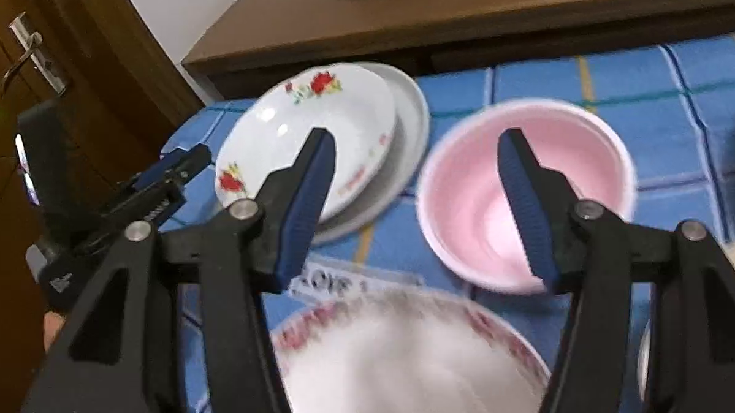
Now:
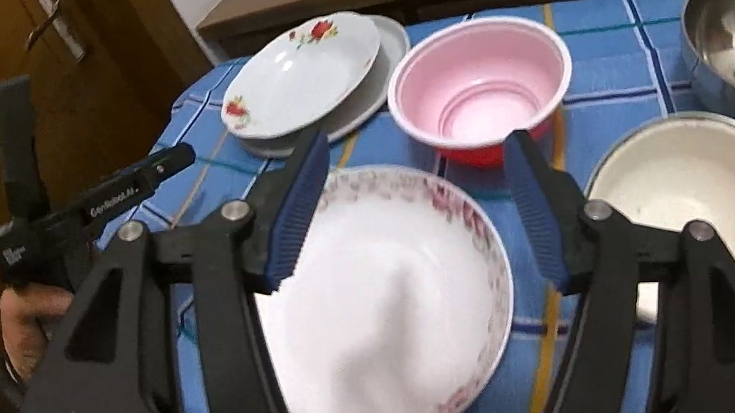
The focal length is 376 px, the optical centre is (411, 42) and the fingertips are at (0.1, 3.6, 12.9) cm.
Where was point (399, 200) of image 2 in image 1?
[433, 319]
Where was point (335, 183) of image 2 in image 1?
[357, 298]
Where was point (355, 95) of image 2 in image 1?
[369, 185]
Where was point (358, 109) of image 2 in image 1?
[374, 194]
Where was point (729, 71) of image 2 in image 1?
out of view
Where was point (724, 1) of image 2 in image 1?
out of view
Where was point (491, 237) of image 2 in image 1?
[538, 367]
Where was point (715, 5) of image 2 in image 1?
out of view
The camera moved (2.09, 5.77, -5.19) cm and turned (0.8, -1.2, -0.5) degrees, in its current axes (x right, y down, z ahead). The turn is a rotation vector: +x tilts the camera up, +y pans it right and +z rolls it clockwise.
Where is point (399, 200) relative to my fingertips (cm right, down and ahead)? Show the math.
Match in image 1: (433, 319)
Lens distortion: too large to triangulate
Depth by eye ≈ 21.3 cm
Right of the camera ≈ -0.7 cm
Down from the camera ≈ 9.6 cm
Offset = (right, down, depth) - fingertips = (-0.7, 9.6, 21.3) - (0.1, 3.6, 12.9) = (-0.8, 6.0, 8.4) cm
Between the fingers? no
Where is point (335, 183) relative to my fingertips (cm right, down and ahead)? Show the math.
Match in image 1: (357, 298)
Lens distortion: too large to triangulate
Depth by eye ≈ 22.4 cm
Right of the camera ≈ -4.9 cm
Down from the camera ≈ 9.0 cm
Offset = (right, down, depth) - fingertips = (-4.9, 9.0, 22.4) - (0.1, 3.6, 12.9) = (-5.0, 5.4, 9.5) cm
Between the fingers? no
